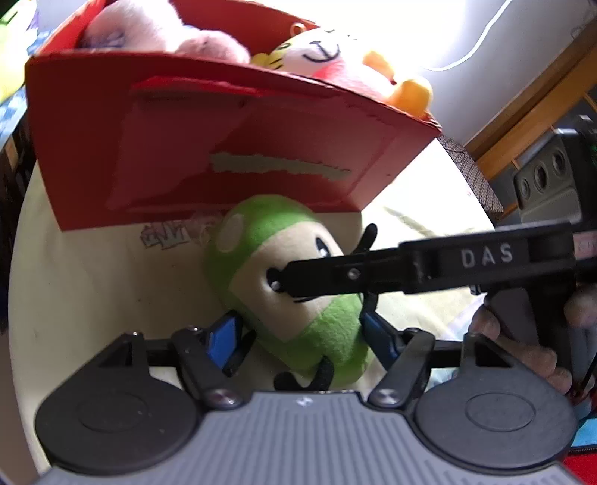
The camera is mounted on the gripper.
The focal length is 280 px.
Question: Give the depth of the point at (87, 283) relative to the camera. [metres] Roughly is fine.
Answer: 0.15 metres.

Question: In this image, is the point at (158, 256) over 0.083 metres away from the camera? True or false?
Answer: True.

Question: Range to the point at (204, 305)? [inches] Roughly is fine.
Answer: Its depth is about 8 inches.

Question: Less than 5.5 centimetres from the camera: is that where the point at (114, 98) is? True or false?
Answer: False.

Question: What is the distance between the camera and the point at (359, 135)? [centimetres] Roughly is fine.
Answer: It's about 21 centimetres away.

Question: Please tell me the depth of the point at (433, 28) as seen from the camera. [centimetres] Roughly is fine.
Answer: The point at (433, 28) sits about 68 centimetres away.

